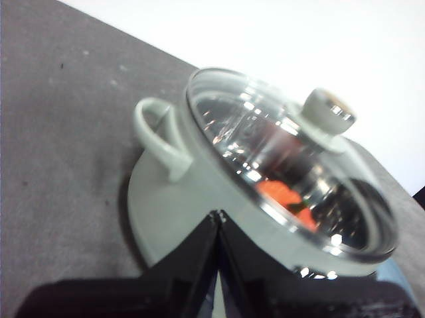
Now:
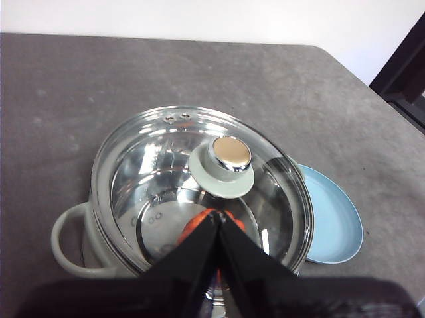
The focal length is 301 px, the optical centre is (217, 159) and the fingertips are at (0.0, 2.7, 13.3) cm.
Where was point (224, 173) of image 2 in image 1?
[328, 116]
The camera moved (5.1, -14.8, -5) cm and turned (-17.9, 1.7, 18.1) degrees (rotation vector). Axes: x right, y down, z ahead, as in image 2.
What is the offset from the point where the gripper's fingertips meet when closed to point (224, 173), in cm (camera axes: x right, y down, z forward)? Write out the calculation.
In image 1: (328, 116)
Lens distortion: small
With the camera's turn undone = (328, 116) rotated by (17.9, -1.7, -18.1) degrees = (294, -22)
Shift in y = -22 − 173 = -195 px
Pixels from centre = -22 − 159 = -181 px
Depth = (focal length × move down − pixels from centre × move ahead) / shift = (301 × (-14.8) − (-181) × (-5)) / (-195) = (-4454.8 − 905) / (-195) = -5359.8 / (-195) = 27.5 cm
Right of the camera = (x − centre x) × depth / focal length = (224 − 217) × 27.5 / 301 = 0.6 cm
Down from the camera = (y − centre y) × depth / focal length = (173 − 159) × 27.5 / 301 = 1.3 cm
Offset = (right, down, depth) − fingertips = (0.6, 1.3, 27.5) − (0.0, 2.7, 13.3) = (0.6, -1.4, 14.2) cm
Between the fingers? no
